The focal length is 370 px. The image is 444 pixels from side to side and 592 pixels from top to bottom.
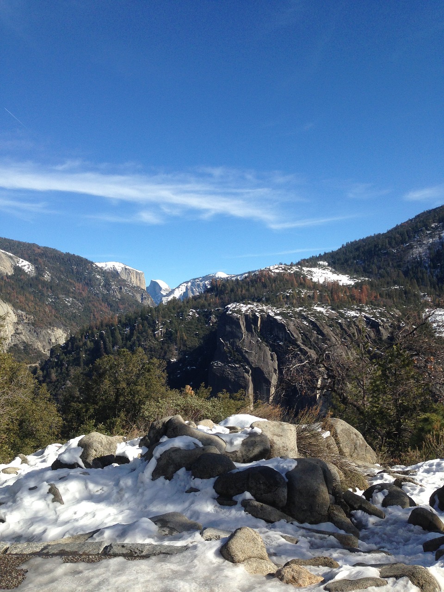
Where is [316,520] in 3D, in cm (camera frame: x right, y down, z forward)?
(148, 352, 577)

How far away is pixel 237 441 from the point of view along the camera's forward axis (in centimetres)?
783

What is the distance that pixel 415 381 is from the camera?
1240cm

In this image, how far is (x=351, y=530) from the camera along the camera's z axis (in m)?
5.46

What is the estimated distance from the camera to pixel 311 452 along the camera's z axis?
8586mm

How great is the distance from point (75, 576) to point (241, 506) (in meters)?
2.81

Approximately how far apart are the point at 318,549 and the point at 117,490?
378cm

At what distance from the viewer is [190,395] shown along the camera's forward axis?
1733 cm

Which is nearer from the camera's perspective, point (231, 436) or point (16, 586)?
point (16, 586)

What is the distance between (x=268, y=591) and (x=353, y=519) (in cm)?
315

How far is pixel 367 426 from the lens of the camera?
1253cm

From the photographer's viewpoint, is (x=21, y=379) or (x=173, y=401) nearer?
(x=173, y=401)

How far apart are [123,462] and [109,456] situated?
354mm

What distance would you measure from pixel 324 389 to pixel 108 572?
11.3m

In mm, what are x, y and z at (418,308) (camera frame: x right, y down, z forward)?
(7882, 511, 14758)

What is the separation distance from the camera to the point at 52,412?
80.5 ft

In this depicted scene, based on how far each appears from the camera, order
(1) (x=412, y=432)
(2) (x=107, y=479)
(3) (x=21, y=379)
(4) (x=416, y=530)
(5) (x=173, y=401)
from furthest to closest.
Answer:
(3) (x=21, y=379) → (5) (x=173, y=401) → (1) (x=412, y=432) → (2) (x=107, y=479) → (4) (x=416, y=530)

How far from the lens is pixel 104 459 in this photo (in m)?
8.29

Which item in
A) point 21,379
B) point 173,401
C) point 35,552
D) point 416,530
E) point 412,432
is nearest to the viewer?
point 35,552

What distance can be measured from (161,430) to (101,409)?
49.2 ft

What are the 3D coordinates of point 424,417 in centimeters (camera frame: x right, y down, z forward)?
(625, 374, 1133)

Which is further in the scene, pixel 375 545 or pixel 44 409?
pixel 44 409

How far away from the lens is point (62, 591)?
335cm
